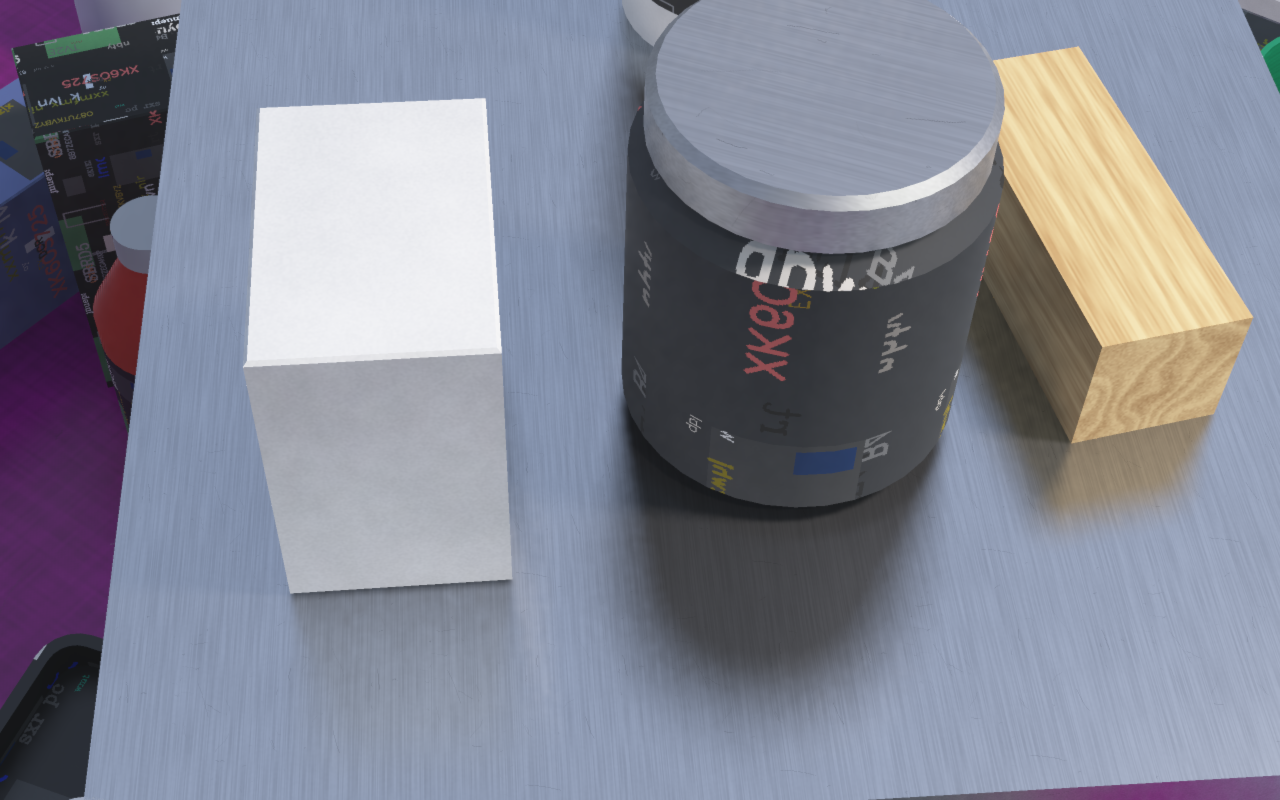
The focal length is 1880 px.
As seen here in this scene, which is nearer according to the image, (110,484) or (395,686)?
(395,686)

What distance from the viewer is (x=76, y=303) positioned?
2.927ft

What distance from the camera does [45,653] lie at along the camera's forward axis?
0.747m

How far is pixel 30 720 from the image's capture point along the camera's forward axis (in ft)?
2.443

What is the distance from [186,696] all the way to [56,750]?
389 mm

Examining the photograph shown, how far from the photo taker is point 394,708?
0.380 meters

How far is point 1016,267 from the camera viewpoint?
1.446 ft

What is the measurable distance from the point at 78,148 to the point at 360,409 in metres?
0.448

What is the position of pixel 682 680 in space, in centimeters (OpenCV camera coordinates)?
(0.9, 5.8, 38.6)

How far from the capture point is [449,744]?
0.375 metres

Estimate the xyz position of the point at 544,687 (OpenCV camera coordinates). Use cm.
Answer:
(-2.0, 5.9, 38.4)

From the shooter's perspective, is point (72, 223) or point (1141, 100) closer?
point (1141, 100)

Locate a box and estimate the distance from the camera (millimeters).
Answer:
(378,344), 344 millimeters

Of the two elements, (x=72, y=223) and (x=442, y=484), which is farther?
(x=72, y=223)

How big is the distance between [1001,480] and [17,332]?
588 millimetres

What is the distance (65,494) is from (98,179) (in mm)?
144

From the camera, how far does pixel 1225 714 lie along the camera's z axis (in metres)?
0.384

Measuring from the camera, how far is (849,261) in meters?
0.355
